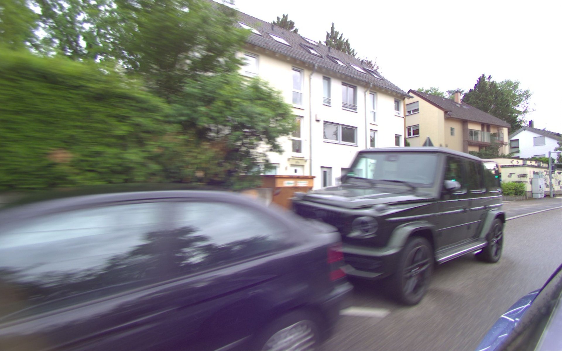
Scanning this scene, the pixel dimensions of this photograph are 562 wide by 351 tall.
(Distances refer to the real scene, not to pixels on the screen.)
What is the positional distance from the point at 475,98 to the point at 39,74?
7772 cm

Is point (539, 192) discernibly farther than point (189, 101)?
Yes

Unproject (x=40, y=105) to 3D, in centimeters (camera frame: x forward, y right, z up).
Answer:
(465, -379, 104)

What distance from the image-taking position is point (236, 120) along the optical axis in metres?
6.53

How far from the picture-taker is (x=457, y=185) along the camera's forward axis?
14.9 ft

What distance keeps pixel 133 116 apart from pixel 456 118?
108ft

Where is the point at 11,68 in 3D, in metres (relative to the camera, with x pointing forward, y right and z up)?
(4.43, -4.05, 1.52)

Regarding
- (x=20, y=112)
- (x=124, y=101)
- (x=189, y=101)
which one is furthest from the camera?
(x=189, y=101)

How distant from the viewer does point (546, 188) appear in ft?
70.5

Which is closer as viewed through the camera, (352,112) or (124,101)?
(124,101)

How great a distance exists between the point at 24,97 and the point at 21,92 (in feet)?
0.29

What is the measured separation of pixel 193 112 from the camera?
7.07 metres

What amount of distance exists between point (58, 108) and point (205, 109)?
2.82 meters

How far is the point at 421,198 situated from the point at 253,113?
4.21m

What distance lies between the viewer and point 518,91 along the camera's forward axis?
2876 inches

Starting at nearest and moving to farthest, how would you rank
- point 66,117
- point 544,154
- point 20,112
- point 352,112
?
point 20,112, point 66,117, point 352,112, point 544,154

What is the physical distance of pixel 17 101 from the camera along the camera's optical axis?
4.50 meters

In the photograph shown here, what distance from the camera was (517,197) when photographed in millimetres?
19499

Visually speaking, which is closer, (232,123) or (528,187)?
(232,123)

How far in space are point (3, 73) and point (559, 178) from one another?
34.1 meters

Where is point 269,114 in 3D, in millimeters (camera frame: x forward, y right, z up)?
(7193, -189, 1369)

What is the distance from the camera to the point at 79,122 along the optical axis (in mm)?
5007

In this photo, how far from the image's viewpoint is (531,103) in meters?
74.4
